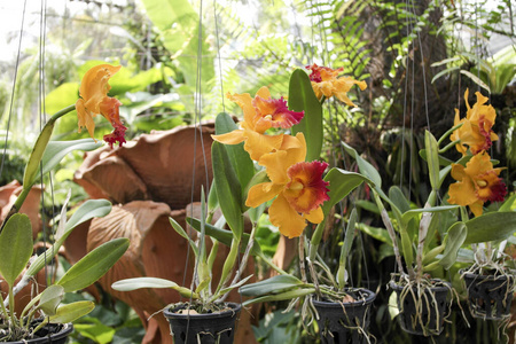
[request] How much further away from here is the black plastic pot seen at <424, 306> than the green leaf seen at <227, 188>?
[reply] Approximately 240 millimeters.
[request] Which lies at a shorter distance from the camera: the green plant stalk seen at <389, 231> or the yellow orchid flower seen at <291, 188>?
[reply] The yellow orchid flower.
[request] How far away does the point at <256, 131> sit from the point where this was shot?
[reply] Approximately 966 millimeters.
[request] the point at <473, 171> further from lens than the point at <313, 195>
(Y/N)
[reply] Y.
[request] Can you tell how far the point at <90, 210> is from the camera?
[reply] Approximately 1128 millimeters.
